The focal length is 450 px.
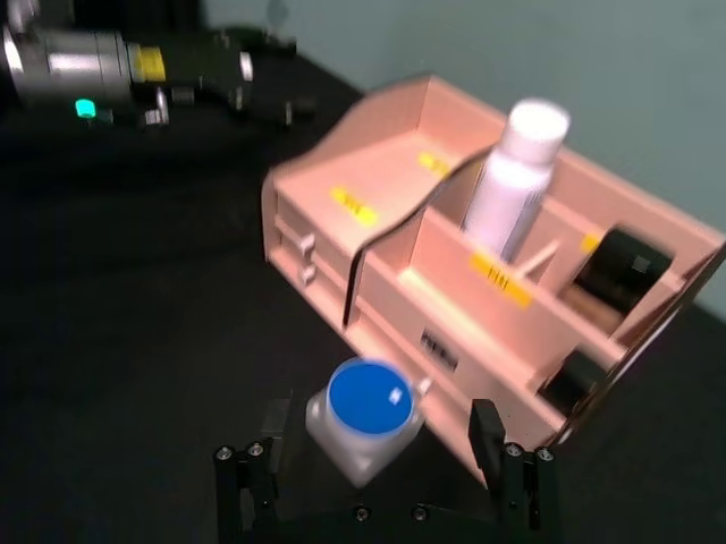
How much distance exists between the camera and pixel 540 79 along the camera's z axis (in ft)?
1.591

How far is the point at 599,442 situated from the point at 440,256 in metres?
0.181

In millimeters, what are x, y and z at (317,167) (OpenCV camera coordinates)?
(-37, -90, 383)

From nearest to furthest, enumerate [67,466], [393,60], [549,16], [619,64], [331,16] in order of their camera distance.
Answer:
[67,466] → [619,64] → [549,16] → [393,60] → [331,16]

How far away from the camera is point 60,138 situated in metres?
0.504

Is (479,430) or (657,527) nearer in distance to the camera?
(479,430)

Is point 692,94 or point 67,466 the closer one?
point 67,466

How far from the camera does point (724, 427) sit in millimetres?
348

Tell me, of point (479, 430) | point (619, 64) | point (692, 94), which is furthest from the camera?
point (619, 64)

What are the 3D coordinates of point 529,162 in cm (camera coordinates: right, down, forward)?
(10.0, -6.5, 26.5)

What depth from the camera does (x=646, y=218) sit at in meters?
0.318

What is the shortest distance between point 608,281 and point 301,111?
279 millimetres

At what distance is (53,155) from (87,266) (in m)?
0.183

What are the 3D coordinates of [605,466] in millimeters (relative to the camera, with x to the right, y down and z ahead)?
(175, 139, 316)

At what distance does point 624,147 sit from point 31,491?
56.6cm

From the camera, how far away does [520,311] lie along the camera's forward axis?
0.970ft

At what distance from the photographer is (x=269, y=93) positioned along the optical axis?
646 mm

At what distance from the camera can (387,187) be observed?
0.377 meters

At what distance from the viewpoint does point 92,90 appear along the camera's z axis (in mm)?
332

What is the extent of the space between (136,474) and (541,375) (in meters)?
0.273

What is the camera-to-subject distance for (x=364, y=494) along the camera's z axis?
0.288 meters

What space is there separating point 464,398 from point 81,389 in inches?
10.49

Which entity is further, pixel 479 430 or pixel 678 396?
pixel 678 396
